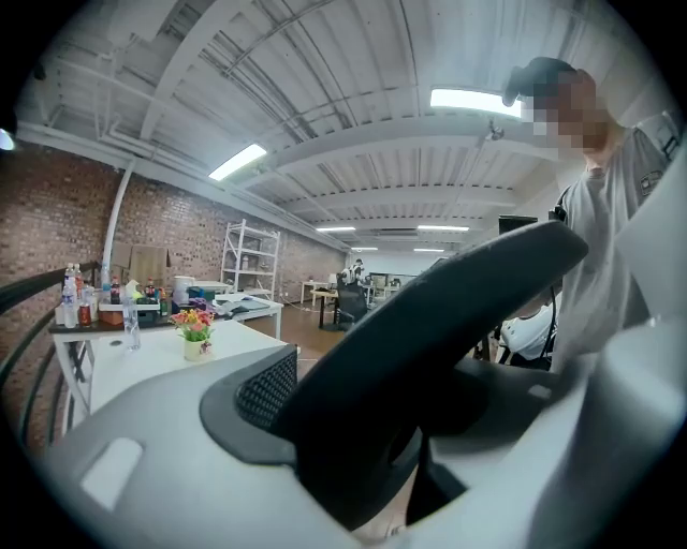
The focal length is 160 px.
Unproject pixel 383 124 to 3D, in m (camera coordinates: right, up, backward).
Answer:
(0.447, 1.702, -1.462)

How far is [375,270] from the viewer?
469.1cm

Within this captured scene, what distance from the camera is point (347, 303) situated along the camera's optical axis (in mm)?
2219

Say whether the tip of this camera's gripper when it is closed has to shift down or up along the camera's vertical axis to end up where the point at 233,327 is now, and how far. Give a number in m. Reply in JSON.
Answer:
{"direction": "down", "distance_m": 0.280}

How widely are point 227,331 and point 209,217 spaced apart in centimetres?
296.4

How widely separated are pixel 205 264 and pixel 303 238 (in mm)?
3081

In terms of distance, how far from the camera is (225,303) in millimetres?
1169

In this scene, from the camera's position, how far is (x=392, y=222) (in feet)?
14.69

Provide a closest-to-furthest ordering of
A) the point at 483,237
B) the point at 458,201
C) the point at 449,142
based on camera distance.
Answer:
1. the point at 449,142
2. the point at 458,201
3. the point at 483,237

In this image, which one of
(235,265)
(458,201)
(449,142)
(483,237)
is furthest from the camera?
(483,237)

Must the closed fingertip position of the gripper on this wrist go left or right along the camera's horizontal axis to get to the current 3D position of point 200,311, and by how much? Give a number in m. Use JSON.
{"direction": "left", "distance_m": 0.584}

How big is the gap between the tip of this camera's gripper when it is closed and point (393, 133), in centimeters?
213.9

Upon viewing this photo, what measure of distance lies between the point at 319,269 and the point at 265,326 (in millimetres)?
3190

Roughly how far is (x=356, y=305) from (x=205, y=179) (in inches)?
139.35

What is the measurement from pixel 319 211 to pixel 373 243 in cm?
178.7

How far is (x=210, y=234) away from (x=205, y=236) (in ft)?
0.40

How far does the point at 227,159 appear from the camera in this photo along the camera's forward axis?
2.11m

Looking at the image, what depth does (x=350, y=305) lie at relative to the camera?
2.25 metres

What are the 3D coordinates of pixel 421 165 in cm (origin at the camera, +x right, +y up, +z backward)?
(122.1, 170.7, -218.3)

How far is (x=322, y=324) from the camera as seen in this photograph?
124.25 inches

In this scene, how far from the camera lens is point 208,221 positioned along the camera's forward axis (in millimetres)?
2497

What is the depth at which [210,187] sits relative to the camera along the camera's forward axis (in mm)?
2384

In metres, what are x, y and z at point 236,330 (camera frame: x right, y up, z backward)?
(-0.620, -0.338, -0.798)

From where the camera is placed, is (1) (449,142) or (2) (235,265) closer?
(1) (449,142)

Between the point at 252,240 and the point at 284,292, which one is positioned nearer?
the point at 252,240

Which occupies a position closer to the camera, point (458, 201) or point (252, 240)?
point (458, 201)

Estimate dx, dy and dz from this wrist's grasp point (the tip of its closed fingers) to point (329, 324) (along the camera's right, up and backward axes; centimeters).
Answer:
(-34.7, -106.2, -322.0)
